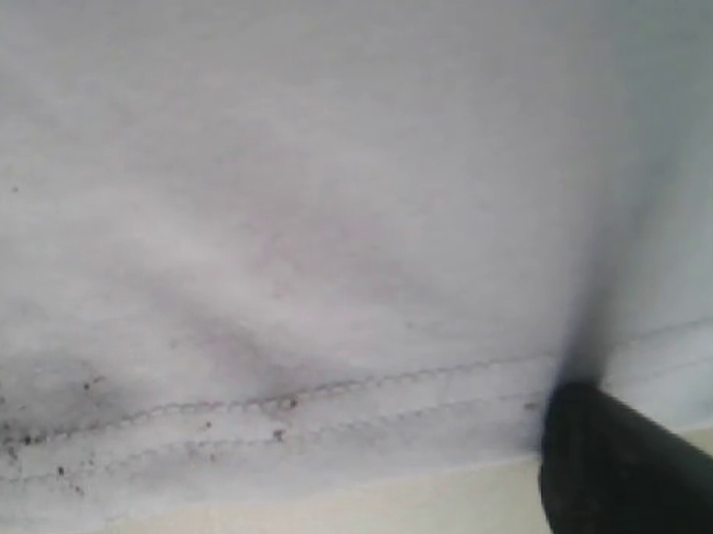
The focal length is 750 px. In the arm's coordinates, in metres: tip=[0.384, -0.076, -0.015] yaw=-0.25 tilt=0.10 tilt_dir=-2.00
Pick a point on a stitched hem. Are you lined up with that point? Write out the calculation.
Stitched hem: pixel (265, 423)
Going straight down, the gripper lands at: (256, 439)
Offset right in the picture ≈ 0.001 m
Offset up in the picture ≈ 0.002 m
Picture right, in the arm's axes = (cos(yaw), sin(yaw)) = (cos(-0.25), sin(-0.25)) = (0.969, -0.247)
Picture up, in the arm's axes = (-sin(yaw), cos(yaw)) = (0.247, 0.969)
Move = offset right × picture right + offset up × picture up = 0.001 × (0.969, -0.247) + 0.002 × (0.247, 0.969) = (0.001, 0.002) m
Goal = tip + move = (0.384, -0.076) + (0.001, 0.002) = (0.385, -0.074) m
Distance to move = √(0.001² + 0.002²) = 0.002 m
Lined up (within 0.02 m)? 0.002 < 0.02, so yes
